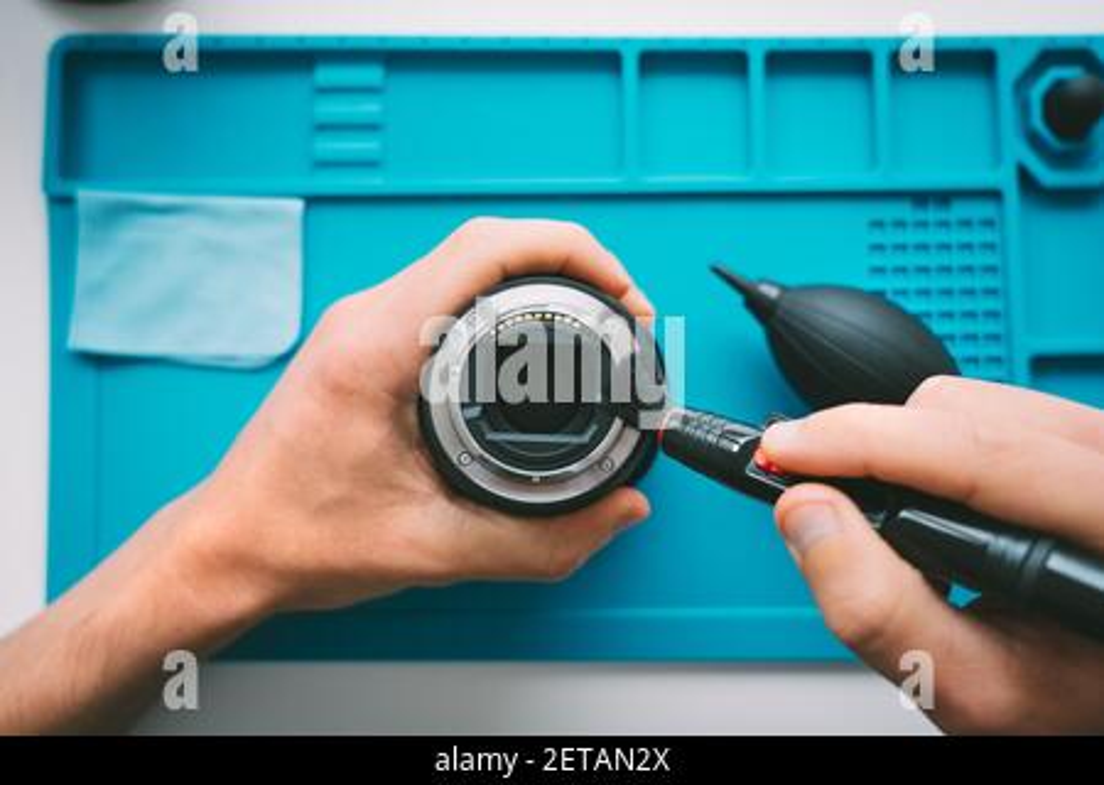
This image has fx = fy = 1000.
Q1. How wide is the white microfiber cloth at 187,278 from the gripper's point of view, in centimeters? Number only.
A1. 8.2

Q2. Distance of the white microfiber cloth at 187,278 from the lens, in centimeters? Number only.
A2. 36.6

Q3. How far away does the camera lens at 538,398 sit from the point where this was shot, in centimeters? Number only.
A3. 25.4

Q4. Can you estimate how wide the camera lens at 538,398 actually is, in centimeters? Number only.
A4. 6.1

